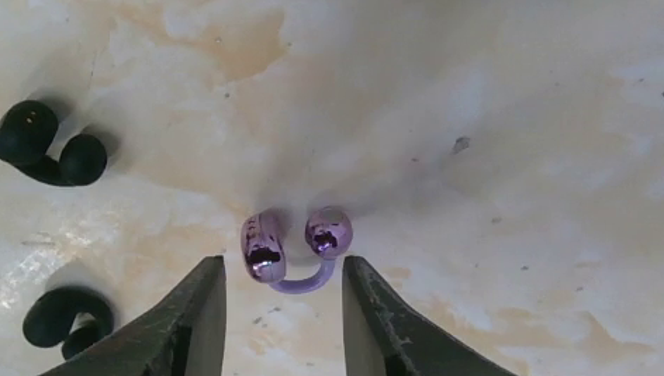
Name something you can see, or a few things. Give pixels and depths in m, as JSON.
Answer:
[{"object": "purple C-shaped earbud", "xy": [263, 248], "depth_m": 0.156}]

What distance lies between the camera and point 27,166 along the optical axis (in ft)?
0.492

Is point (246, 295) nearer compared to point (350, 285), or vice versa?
point (350, 285)

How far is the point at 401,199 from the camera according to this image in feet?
0.532

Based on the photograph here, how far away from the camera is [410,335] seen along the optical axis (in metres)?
0.094

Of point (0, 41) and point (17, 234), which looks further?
point (17, 234)

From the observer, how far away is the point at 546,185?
0.519 feet

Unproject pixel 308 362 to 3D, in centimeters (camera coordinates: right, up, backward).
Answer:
(-0.8, -5.7, -19.9)

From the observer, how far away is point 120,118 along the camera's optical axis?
0.493ft

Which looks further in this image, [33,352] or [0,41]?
[33,352]

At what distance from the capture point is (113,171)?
159 mm

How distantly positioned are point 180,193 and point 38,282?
0.060m

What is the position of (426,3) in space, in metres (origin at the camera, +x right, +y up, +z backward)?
(0.020, 0.040, -0.133)

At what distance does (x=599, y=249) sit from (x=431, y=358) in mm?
103

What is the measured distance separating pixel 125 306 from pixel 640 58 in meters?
0.157

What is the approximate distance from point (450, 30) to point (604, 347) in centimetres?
11.6

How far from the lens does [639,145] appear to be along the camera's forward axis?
0.151m

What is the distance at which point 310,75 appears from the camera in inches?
5.62
